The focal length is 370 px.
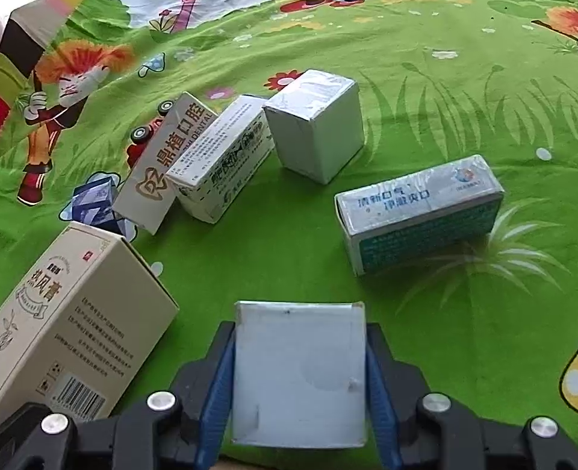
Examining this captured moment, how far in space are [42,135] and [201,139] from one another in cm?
22.3

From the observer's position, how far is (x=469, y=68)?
234mm

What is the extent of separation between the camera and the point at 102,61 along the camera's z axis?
36.8 cm

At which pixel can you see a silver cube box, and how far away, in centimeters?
(316, 124), 16.9 centimeters

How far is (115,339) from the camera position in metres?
0.138

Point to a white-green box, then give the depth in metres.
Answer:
(419, 215), 0.138 metres

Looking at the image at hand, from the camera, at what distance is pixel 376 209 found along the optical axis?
5.68 inches

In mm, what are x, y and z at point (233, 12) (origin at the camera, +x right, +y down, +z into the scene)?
(-72, -281, 408)

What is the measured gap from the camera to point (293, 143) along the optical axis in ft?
0.619

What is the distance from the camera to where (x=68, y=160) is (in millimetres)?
291

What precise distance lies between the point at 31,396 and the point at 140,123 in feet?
0.777

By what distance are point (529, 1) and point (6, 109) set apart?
60.0cm

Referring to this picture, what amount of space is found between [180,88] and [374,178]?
0.667 ft

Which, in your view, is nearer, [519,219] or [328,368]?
[328,368]

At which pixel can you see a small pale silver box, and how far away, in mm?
(298, 371), 102 mm

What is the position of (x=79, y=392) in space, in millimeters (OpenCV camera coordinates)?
(-84, 63, 122)

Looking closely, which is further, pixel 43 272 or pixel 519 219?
pixel 519 219

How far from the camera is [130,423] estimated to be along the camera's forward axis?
6.8 centimetres

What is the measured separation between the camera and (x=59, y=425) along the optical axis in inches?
2.51

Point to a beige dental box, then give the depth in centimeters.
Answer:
(165, 160), 19.7 centimeters

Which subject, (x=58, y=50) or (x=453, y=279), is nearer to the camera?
(x=453, y=279)
